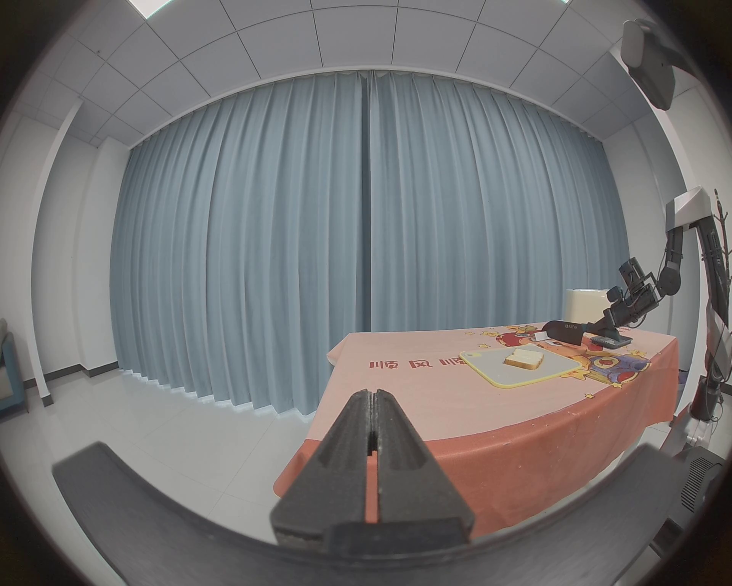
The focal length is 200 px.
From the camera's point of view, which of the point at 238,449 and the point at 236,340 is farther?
the point at 236,340

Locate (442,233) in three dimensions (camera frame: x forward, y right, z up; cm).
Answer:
(121.7, 50.5, 38.0)

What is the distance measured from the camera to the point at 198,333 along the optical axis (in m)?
1.225

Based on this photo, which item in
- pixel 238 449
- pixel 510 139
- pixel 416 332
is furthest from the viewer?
pixel 510 139

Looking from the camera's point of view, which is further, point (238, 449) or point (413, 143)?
point (413, 143)

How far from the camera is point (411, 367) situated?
1.372 ft

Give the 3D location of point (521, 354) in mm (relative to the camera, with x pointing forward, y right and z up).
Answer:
(391, 376, -151)

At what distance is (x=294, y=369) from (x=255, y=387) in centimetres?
34.5

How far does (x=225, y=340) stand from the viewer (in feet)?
4.006

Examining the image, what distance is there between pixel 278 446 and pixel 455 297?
1424 mm

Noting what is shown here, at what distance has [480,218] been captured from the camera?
1205 mm

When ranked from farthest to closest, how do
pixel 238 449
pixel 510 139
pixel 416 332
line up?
pixel 510 139
pixel 238 449
pixel 416 332

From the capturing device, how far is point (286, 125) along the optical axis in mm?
1169

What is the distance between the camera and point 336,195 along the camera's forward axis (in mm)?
1196

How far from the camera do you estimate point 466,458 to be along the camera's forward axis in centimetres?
16.2

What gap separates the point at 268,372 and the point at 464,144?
86.16 inches

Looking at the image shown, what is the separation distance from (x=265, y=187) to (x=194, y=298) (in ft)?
3.213

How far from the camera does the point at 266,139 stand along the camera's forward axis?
47.12 inches

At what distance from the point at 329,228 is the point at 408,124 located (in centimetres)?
102.8

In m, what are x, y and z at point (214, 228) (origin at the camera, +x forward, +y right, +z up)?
(1.203, -1.102, 0.465)

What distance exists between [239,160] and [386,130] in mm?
1131

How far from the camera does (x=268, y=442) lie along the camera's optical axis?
36.91 inches
